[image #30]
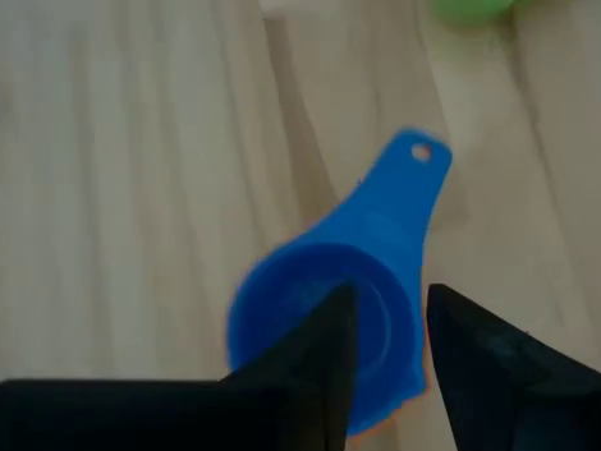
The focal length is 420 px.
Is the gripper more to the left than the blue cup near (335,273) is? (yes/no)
no
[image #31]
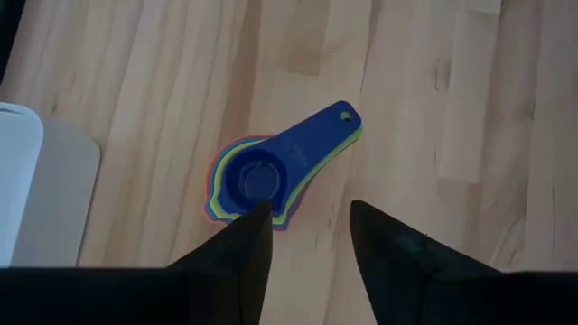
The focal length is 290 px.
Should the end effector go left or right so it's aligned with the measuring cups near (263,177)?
left
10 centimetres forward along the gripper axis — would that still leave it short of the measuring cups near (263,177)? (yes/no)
yes
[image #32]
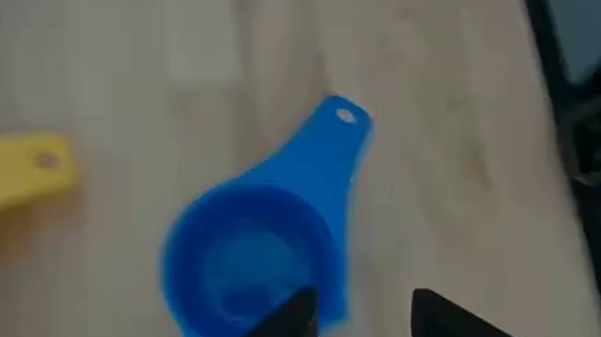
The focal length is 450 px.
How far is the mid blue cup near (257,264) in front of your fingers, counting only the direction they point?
11.5 centimetres
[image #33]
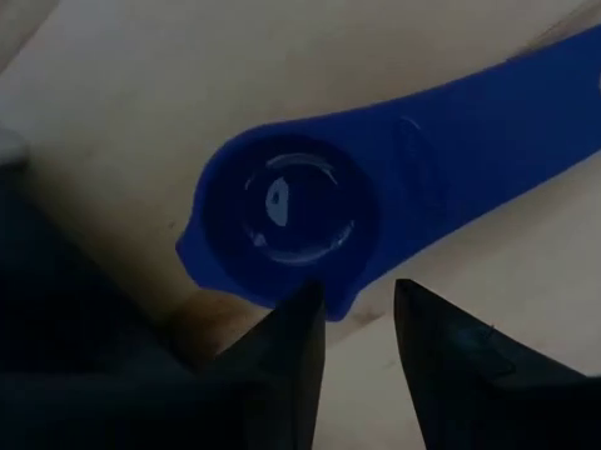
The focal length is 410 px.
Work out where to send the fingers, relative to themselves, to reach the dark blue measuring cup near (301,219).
left by 1.8 centimetres, up by 1.7 centimetres, forward by 1.8 centimetres
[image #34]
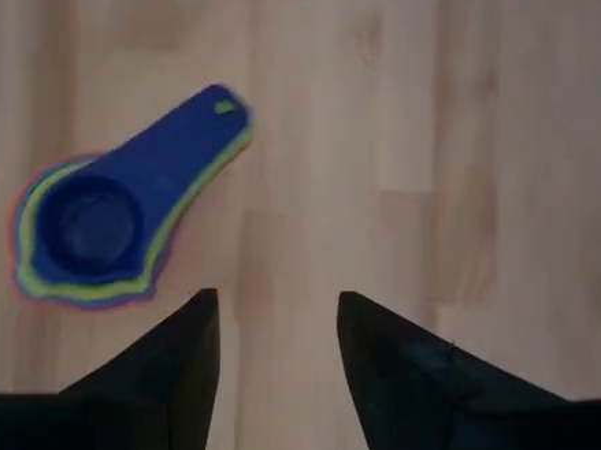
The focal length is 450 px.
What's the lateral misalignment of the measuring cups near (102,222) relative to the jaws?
left by 8.5 centimetres
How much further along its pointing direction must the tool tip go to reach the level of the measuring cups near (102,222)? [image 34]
11.8 centimetres
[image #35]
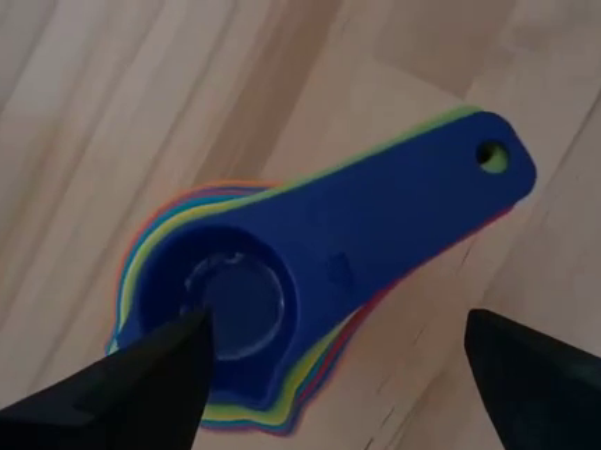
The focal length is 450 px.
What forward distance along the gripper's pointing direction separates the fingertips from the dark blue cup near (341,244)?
2.4 centimetres
